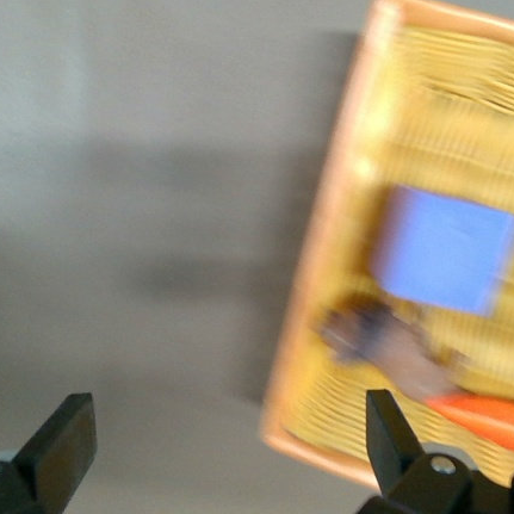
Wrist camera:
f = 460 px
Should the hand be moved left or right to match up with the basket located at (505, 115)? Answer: right
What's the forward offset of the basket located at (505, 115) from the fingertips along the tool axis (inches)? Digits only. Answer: 5.9
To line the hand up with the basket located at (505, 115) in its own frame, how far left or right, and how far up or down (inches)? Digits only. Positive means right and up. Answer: [6.7, 4.7]
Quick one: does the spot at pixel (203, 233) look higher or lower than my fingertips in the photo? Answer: higher
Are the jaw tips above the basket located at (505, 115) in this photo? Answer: no
